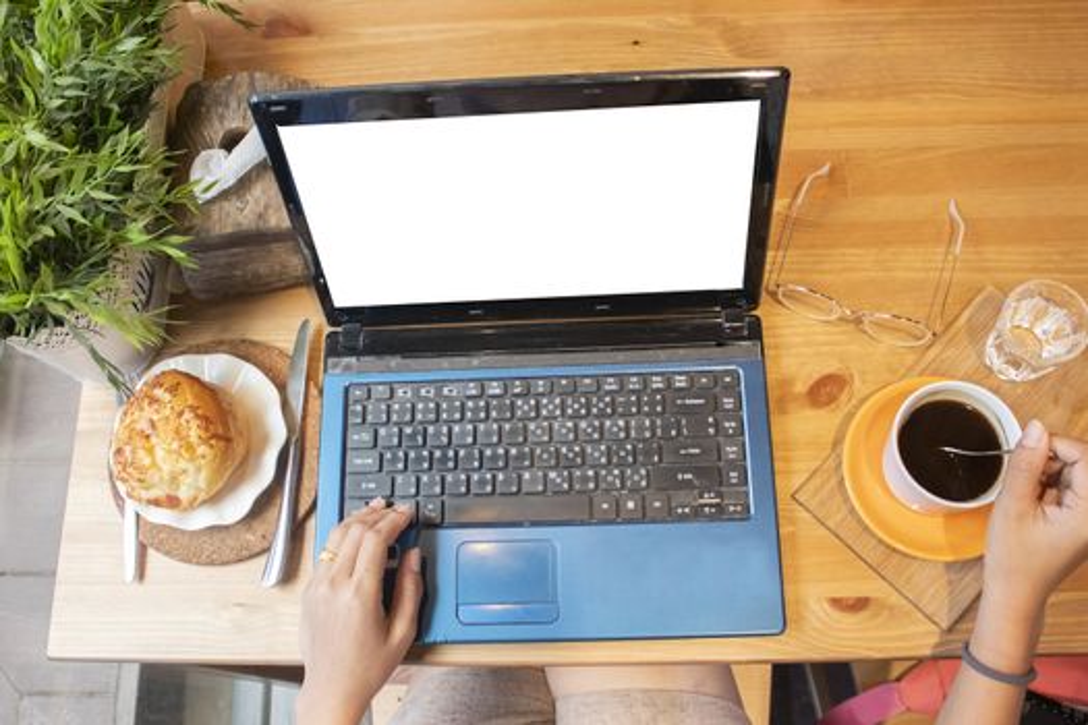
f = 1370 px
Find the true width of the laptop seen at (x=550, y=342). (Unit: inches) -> 13.3 in
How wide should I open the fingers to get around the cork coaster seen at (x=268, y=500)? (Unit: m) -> 0.165 m
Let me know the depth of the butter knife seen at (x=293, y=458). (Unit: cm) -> 103.5 cm
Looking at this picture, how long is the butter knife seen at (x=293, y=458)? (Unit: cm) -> 19.9 cm
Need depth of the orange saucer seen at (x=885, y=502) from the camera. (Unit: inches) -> 39.4 in
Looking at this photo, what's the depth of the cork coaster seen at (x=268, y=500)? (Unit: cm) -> 103.3 cm
